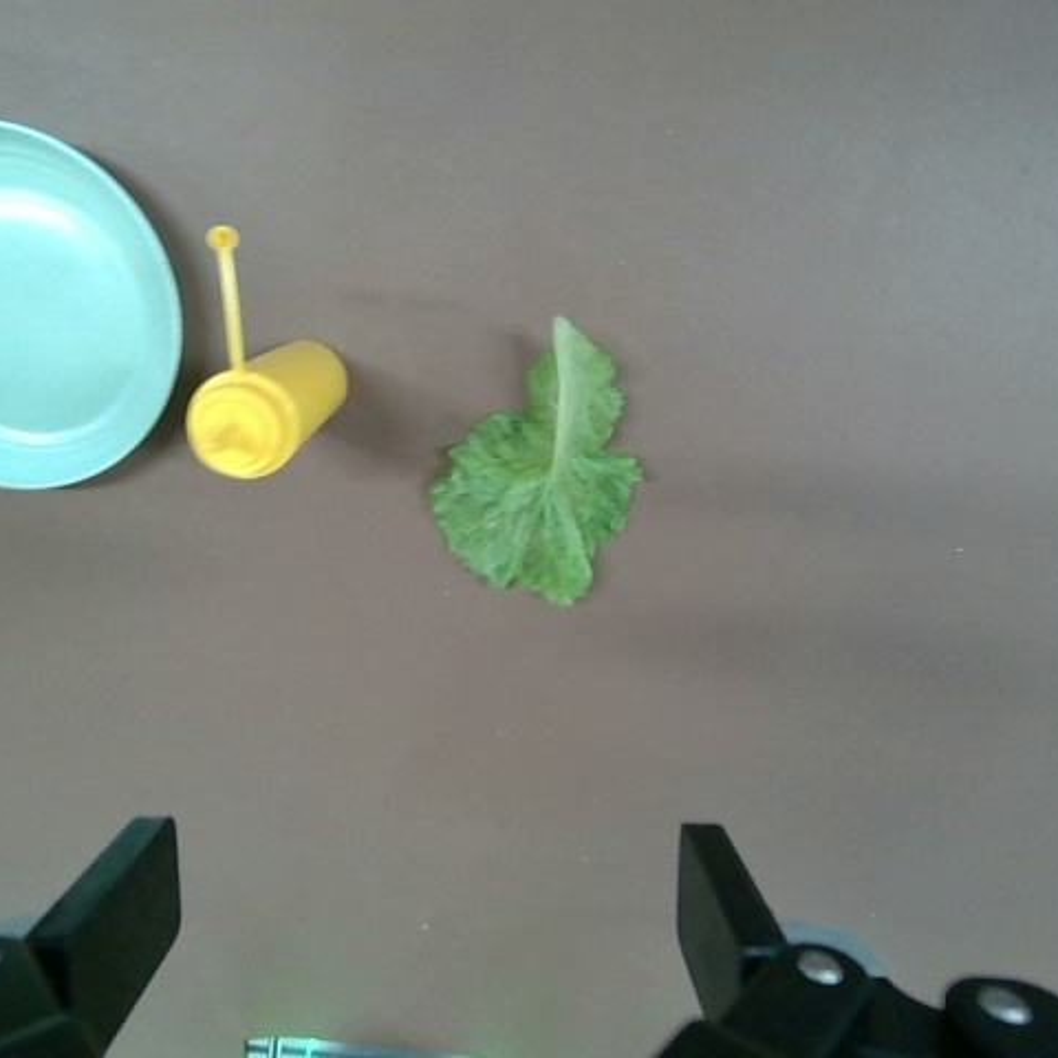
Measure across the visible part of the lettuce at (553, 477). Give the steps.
True span ≈ 14.2 cm
Edge pixels: (477, 574), (621, 393)
Apparent span = √((621 - 477)² + (574 - 393)²) = 231 px
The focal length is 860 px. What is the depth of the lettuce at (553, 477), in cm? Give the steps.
Distance = focal length × true span / apparent span = 860 × 14.2 / 231 = 52.9 cm
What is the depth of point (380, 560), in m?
0.538
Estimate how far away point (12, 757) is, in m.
0.584
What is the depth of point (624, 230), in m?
0.476
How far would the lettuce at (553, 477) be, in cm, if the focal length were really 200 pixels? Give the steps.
Distance = focal length × true span / apparent span = 200 × 14.2 / 231 = 12.3 cm
